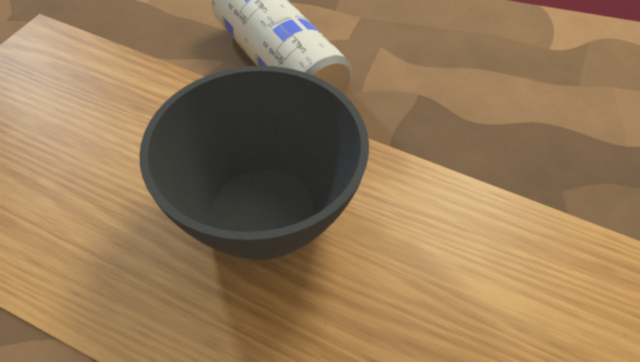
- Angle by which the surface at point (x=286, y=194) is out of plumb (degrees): 90°
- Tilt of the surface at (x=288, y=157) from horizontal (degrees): 61°
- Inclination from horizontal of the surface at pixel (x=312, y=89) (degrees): 80°
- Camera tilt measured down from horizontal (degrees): 52°
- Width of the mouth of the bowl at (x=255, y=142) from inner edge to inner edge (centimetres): 12.4 cm
